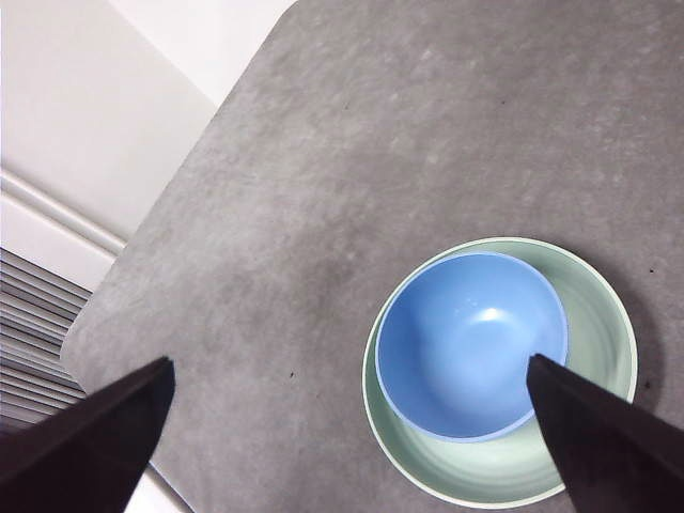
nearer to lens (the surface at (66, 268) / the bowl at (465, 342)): the bowl at (465, 342)
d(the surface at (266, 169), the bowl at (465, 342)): 42 cm
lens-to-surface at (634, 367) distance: 30 cm
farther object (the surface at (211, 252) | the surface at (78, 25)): the surface at (78, 25)
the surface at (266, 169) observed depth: 69 cm
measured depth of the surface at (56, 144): 119 cm
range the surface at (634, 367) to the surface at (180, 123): 139 cm
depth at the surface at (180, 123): 142 cm
